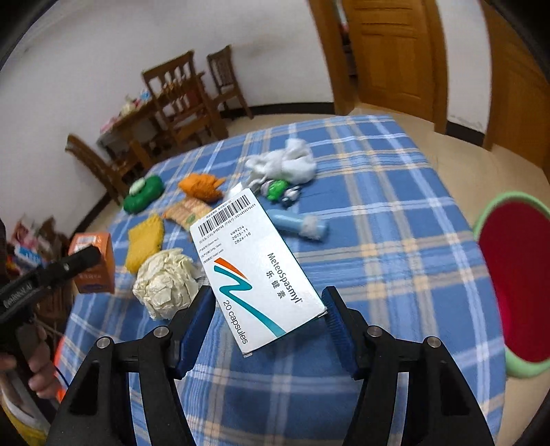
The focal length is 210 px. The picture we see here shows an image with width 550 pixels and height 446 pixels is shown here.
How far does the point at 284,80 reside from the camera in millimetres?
1606

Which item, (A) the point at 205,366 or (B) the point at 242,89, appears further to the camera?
(B) the point at 242,89

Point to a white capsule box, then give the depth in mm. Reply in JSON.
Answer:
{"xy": [256, 268], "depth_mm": 110}

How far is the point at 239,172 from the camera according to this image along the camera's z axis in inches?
11.83

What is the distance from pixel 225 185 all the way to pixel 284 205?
0.107m

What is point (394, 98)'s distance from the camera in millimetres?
1368

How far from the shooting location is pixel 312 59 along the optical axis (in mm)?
1289

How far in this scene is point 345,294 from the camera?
0.146 metres

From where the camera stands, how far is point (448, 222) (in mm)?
148

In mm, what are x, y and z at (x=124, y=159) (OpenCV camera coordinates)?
(-1198, -616, 1370)

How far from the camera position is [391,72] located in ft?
3.933

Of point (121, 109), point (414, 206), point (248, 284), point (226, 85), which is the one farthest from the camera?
point (226, 85)

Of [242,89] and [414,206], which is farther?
[242,89]

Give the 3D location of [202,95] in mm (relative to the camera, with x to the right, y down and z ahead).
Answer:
(-484, -991, 1218)

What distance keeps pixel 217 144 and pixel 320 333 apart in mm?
406

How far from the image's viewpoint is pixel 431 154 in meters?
0.988

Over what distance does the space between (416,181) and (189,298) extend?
253 mm
